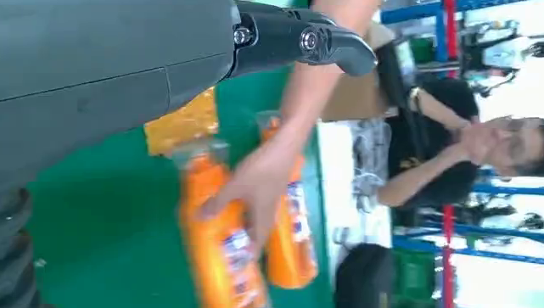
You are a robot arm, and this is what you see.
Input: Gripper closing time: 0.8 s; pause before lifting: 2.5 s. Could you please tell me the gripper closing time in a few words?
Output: 0.8 s
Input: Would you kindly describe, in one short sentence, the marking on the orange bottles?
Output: They have a printed label with blue and white areas.
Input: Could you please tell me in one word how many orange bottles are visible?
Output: Two
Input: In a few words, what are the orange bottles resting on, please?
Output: A green work surface
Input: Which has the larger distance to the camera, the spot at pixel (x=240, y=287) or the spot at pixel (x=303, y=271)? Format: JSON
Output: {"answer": "spot at pixel (x=303, y=271)"}
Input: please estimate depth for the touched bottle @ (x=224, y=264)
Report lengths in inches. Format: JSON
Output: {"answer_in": 17.2}
